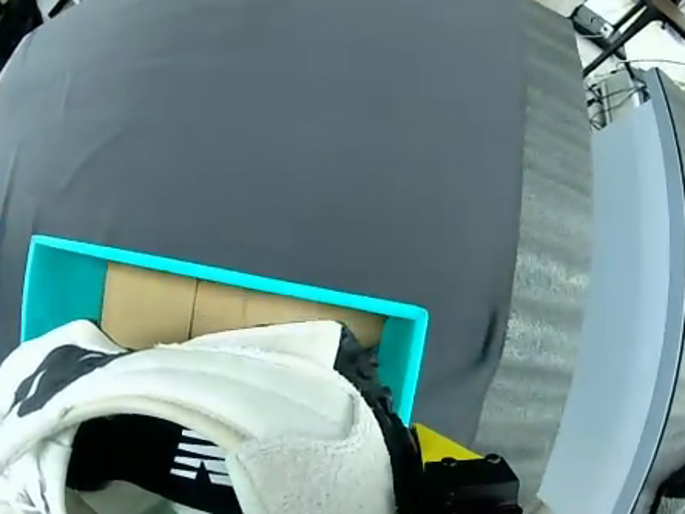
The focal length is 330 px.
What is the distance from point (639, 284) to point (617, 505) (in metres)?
0.48

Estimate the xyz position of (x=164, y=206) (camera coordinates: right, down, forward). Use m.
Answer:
(-0.219, -0.068, 0.354)

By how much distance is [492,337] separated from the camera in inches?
12.89

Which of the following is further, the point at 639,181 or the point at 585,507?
the point at 639,181

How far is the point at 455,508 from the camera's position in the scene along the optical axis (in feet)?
0.20

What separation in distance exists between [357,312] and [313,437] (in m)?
0.26

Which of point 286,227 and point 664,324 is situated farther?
point 664,324

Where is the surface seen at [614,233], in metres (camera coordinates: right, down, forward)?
(0.643, -0.083, 0.582)

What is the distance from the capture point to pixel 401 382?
0.20 metres

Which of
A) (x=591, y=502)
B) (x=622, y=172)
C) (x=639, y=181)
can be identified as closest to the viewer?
(x=591, y=502)

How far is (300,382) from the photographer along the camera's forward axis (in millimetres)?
83

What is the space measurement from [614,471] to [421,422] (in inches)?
20.10

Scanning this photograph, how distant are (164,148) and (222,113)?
0.09 m

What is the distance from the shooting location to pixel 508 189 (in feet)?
1.16

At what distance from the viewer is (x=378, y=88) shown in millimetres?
373

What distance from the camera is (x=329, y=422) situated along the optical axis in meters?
0.07

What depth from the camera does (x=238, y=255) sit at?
1.128 feet

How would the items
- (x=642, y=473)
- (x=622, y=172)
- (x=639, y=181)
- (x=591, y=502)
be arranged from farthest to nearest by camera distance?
(x=622, y=172), (x=639, y=181), (x=591, y=502), (x=642, y=473)

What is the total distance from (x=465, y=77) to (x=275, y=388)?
1.478ft

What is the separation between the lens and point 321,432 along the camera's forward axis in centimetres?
7.1

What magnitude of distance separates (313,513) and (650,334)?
709 millimetres

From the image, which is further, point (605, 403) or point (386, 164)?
point (605, 403)

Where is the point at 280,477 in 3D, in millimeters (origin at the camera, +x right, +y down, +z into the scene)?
(-15, 46, 58)
